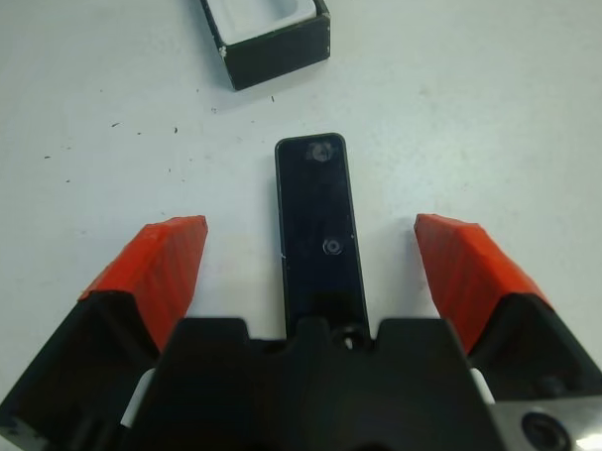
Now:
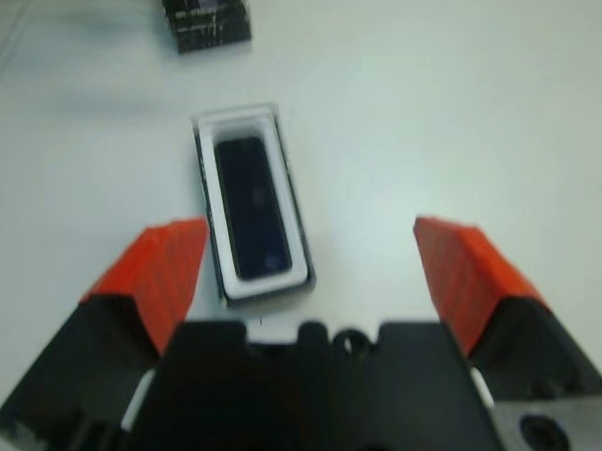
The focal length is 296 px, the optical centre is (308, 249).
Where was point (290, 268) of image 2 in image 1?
[297, 10]
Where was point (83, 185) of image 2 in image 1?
[68, 15]
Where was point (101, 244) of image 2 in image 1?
[92, 61]
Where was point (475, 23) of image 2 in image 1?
out of view
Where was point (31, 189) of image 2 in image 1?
[20, 33]
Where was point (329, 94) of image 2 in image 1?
out of view
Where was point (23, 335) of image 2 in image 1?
[27, 160]
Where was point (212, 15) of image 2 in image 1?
out of view
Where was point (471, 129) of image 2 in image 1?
out of view
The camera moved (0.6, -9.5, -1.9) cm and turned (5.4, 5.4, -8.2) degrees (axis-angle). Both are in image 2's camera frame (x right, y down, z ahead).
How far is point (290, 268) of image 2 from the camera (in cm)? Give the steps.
In image 1: (297, 10)
Lens distortion: small
Without the rotation = (297, 10) rotated by (-5.4, -5.4, 8.2) degrees = (301, 51)
Shift in y = 51 − 268 = -217 px
Pixels from centre = 51 − 249 = -198 px
Depth = (focal length × move down − pixels from centre × move ahead) / shift = (296 × (-9.5) − (-198) × (-1.9)) / (-217) = (-2812 − 376.2) / (-217) = -3188.2 / (-217) = 14.7 cm
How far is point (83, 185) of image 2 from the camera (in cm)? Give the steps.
In image 1: (68, 15)
Lens distortion: too large to triangulate
Depth by eye ≈ 17.6 cm
